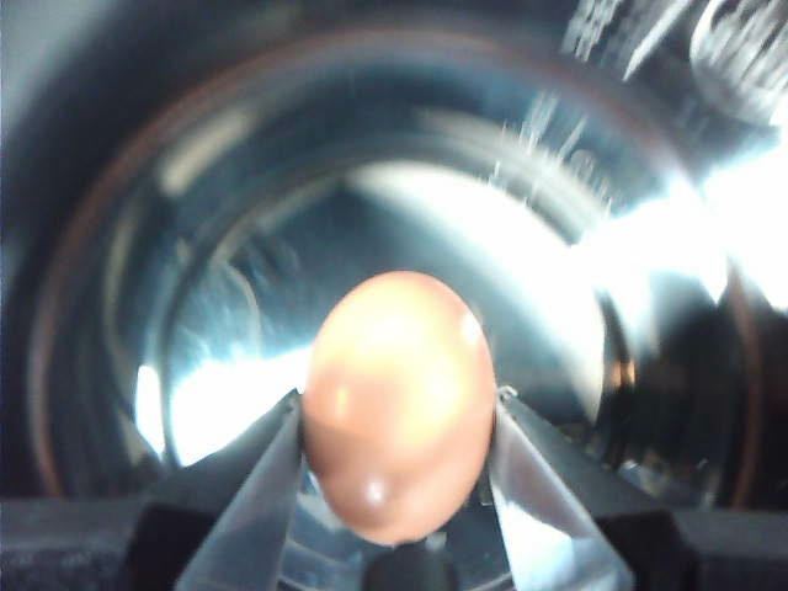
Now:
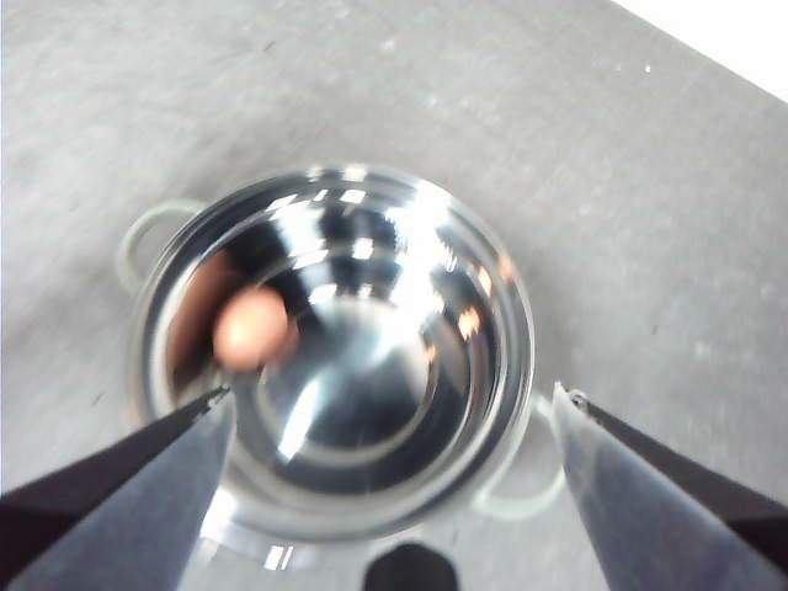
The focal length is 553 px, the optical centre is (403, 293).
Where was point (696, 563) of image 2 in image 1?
on the gripper
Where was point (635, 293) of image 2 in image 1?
out of view
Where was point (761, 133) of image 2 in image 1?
out of view
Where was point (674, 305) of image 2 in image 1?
out of view
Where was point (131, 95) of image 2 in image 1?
out of view
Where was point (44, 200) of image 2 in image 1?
out of view
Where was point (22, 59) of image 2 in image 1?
out of view
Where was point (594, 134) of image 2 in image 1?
out of view
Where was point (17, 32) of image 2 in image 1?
out of view
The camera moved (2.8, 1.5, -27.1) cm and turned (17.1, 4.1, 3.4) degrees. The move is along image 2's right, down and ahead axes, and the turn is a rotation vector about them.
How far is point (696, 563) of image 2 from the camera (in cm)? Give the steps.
Same point in image 1: it moves with the camera, so can't triangulate
Estimated depth ≈ 8.3 cm
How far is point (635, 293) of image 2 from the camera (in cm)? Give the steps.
Same point in image 1: out of view, so can't triangulate
Estimated depth ≈ 46.9 cm
